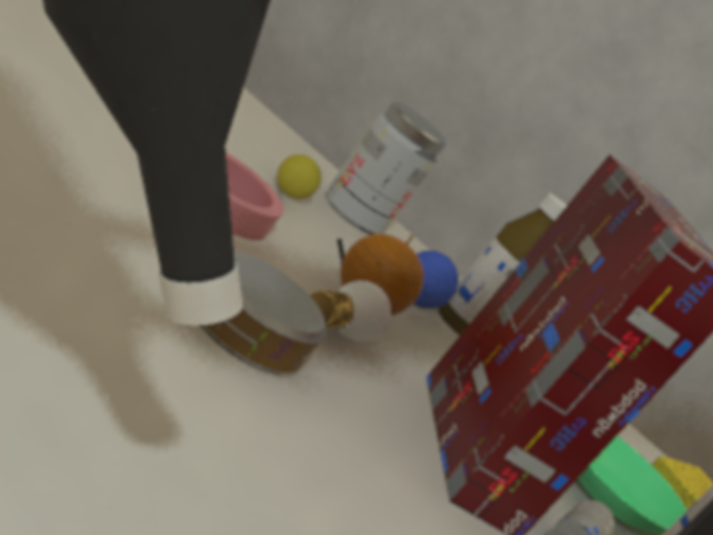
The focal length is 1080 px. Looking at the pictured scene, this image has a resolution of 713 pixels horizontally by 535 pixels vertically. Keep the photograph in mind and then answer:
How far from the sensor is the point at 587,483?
0.824 metres

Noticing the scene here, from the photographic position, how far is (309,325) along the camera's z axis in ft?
2.221

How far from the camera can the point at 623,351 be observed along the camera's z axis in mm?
639

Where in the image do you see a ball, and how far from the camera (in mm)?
(437,279), 931 mm

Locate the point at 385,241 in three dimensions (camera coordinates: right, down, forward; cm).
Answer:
(2.3, -1.9, 84.6)

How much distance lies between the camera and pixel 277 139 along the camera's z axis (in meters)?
1.120

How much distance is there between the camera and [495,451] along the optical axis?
663mm

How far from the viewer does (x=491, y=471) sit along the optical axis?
2.194 feet

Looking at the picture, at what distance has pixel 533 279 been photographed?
29.84 inches

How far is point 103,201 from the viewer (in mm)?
730

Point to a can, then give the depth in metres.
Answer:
(269,321), 0.650 metres
